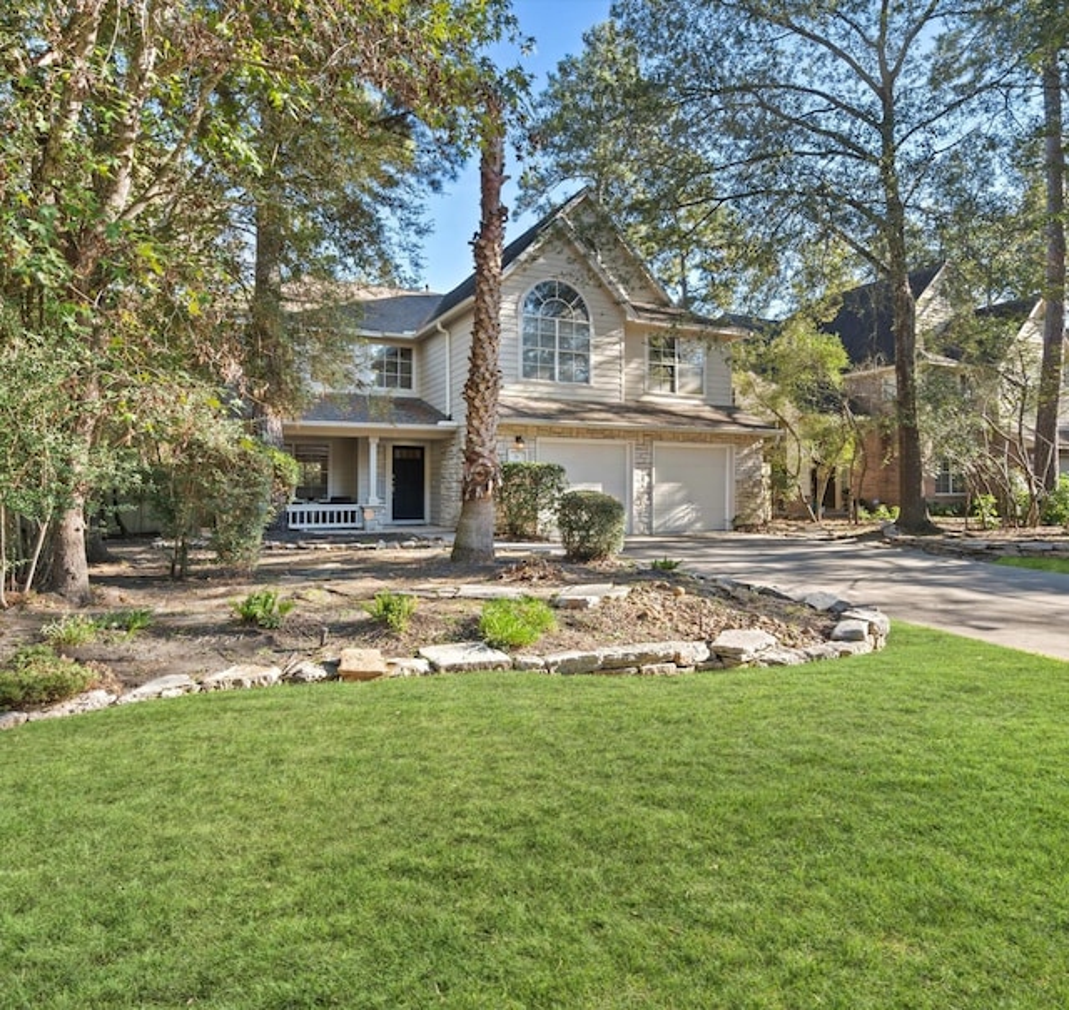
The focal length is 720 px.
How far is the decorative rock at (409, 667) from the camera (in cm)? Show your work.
Endpoints: (386, 668), (431, 666)
Real size ~ 32.9 cm
Size in pixels = sqrt((431 - 386)**2 + (668 - 666)**2) = 45 px
Depth = focal length * real size / size in pixels = 720 * 32.9 / 45 = 526.4 cm
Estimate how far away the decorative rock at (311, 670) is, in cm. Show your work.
Endpoints: (284, 675), (331, 674)
Real size ~ 33.8 cm
Size in pixels = sqrt((331 - 284)**2 + (675 - 674)**2) = 47 px
Depth = focal length * real size / size in pixels = 720 * 33.8 / 47 = 517.8 cm
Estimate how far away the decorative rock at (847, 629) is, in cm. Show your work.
Endpoints: (830, 633), (869, 633)
Real size ~ 33.4 cm
Size in pixels = 869 - 830 = 39 px
Depth = focal length * real size / size in pixels = 720 * 33.4 / 39 = 616.6 cm
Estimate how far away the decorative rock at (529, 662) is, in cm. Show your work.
Endpoints: (512, 661), (545, 664)
Real size ~ 25.0 cm
Size in pixels = sqrt((545 - 512)**2 + (664 - 661)**2) = 33 px
Depth = focal length * real size / size in pixels = 720 * 25.0 / 33 = 545.5 cm
